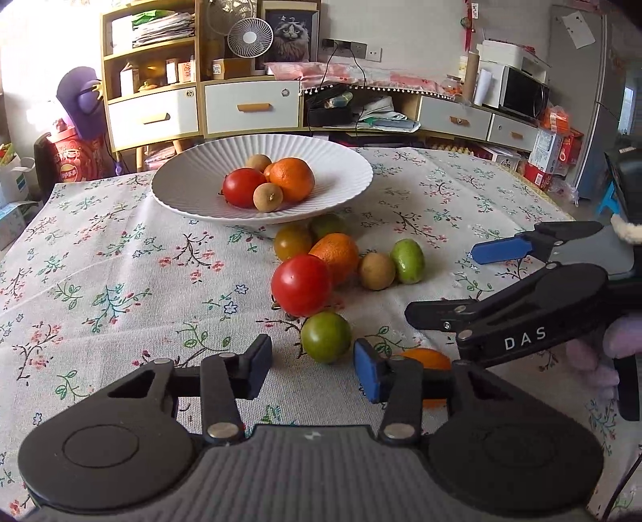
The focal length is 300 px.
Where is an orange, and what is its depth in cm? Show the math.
Pixel: (337, 249)
Edge pixels: (324, 237), (352, 273)
Span in the image = √((352 - 324)² + (273 - 237)²) = 46 px
Real span ≈ 3.0 cm
Depth = focal length · real span / span in the image = 300 · 3.0 / 46 = 19.6 cm
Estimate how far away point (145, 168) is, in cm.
105.3
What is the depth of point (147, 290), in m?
0.19
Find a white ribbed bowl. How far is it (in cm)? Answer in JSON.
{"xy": [188, 184], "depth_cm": 26.7}
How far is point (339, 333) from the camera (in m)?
0.15
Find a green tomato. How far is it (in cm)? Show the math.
Pixel: (326, 336)
Edge pixels: (306, 351), (346, 320)
Span in the image = √((346 - 306)² + (351 - 320)²) = 51 px
Real span ≈ 2.6 cm
Depth = focal length · real span / span in the image = 300 · 2.6 / 51 = 15.3 cm
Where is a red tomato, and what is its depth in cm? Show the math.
Pixel: (301, 283)
Edge pixels: (276, 301), (329, 271)
Span in the image = √((329 - 276)² + (301 - 271)²) = 61 px
Real span ≈ 3.5 cm
Depth = focal length · real span / span in the image = 300 · 3.5 / 61 = 17.2 cm
